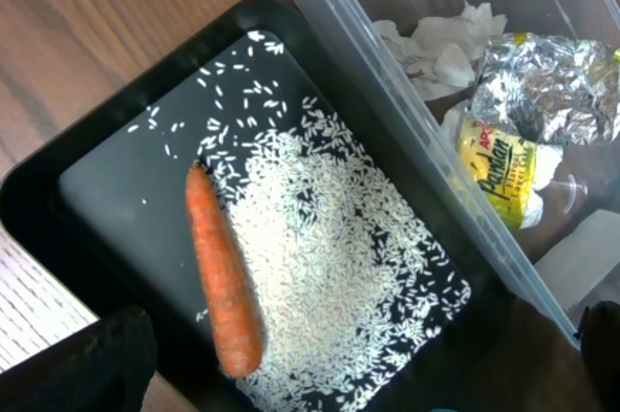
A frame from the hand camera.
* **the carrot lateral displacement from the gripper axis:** 83 millimeters to the left
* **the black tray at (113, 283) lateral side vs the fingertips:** left
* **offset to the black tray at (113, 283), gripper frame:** 149 millimeters to the left / 111 millimeters down / 143 millimeters forward
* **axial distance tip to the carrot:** 146 millimeters
